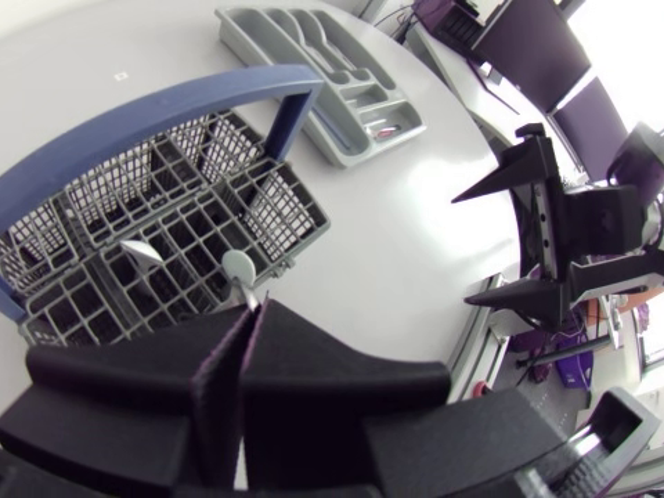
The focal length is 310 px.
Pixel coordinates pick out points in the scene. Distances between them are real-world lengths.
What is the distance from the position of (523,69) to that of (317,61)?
1.096 metres

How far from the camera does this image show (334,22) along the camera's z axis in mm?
555

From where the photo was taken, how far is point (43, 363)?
3.1cm

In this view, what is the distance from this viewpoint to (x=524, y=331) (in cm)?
41.8

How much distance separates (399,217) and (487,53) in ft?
3.324

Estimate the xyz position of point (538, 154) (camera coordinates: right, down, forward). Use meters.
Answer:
(0.150, -0.061, 0.180)

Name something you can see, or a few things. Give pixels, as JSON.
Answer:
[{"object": "metal utensil", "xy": [240, 263]}, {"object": "grey cutlery basket", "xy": [291, 212]}, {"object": "grey drawer organizer", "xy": [329, 127]}]

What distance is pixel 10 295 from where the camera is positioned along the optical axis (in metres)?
0.100

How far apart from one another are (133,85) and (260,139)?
264 mm

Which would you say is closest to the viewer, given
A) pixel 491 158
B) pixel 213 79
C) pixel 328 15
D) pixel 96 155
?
pixel 96 155

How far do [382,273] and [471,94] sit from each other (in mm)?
900

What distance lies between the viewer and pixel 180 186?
0.617 feet

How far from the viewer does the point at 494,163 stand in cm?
77.5

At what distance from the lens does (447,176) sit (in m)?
0.596

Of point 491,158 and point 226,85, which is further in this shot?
point 491,158

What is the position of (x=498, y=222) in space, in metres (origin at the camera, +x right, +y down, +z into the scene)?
(0.388, -0.054, 0.651)

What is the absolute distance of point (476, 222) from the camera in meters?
0.593

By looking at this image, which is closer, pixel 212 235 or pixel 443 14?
pixel 212 235
